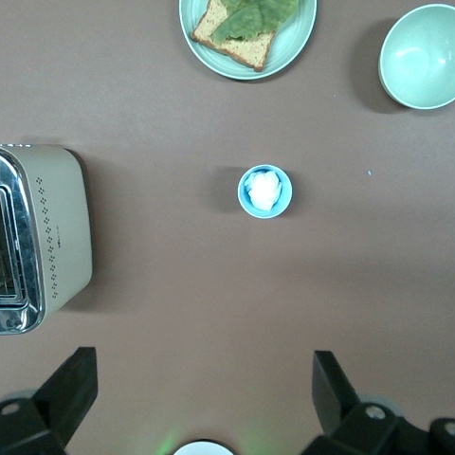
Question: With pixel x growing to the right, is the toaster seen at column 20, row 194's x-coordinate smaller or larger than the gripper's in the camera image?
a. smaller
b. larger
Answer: a.

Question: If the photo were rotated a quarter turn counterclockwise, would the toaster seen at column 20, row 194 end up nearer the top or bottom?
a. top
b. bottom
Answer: b.

